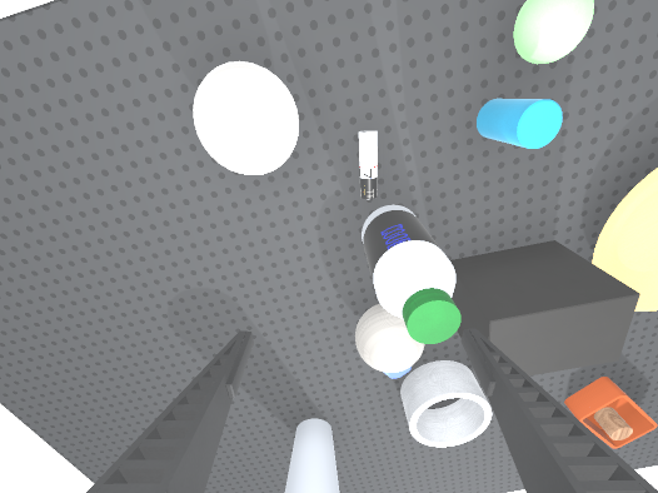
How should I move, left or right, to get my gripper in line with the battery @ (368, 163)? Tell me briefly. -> Right!
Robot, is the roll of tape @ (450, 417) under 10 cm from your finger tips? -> No
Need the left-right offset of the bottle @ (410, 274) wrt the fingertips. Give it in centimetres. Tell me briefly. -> Looks like 3 cm to the right.
